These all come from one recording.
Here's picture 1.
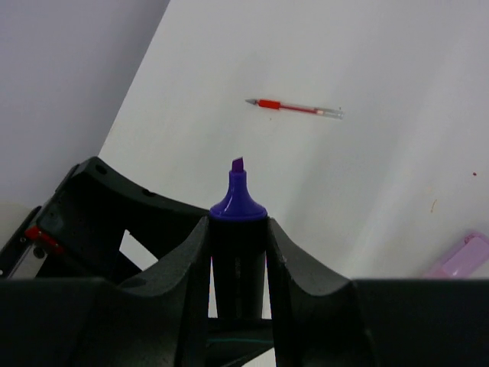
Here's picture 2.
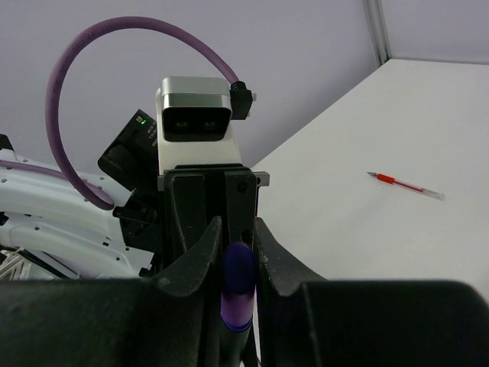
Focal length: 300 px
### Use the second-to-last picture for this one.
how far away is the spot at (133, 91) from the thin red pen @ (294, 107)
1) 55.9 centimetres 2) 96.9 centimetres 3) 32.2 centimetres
3)

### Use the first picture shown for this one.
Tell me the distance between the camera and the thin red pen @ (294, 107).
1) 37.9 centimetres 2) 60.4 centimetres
1)

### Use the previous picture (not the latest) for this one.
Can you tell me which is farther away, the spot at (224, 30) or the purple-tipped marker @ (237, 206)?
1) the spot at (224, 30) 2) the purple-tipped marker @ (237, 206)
1)

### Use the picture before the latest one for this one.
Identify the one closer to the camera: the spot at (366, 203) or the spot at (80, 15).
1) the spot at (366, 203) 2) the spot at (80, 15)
1)

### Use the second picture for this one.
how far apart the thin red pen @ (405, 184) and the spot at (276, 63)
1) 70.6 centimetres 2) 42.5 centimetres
2)

